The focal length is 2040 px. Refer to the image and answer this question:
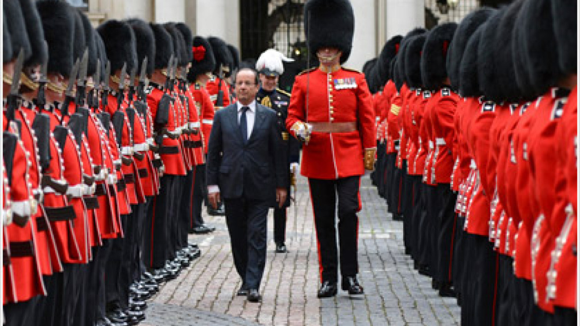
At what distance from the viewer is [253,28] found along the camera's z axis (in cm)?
5904

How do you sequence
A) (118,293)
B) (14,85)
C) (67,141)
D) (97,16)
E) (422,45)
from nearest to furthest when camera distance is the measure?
1. (14,85)
2. (67,141)
3. (118,293)
4. (422,45)
5. (97,16)

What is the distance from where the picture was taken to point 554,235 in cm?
657

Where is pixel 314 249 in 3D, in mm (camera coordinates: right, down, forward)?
(222, 784, 18486)

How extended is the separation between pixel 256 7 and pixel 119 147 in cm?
4713

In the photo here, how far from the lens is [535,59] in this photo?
23.4 ft

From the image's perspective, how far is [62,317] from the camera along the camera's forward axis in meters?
9.44

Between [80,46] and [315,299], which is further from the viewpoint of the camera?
[315,299]

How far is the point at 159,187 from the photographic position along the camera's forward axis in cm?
1442

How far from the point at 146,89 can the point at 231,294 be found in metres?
1.74

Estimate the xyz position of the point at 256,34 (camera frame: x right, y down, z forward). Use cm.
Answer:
(-95, -372, 5904)

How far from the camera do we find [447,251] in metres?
13.5

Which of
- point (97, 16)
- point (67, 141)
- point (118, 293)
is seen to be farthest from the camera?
point (97, 16)

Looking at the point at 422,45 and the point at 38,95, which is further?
the point at 422,45

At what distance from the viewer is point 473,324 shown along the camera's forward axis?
1010 cm

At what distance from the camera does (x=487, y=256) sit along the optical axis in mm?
10042

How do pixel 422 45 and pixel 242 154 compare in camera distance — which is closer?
pixel 242 154

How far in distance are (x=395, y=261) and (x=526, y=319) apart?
30.2 feet

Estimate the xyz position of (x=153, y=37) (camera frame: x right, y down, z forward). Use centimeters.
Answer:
(-103, -95, 1545)

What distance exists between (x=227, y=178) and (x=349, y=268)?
40.9 inches

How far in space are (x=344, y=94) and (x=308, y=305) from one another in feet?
5.00

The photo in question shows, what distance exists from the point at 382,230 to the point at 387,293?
7.15m

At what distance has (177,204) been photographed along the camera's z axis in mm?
16037
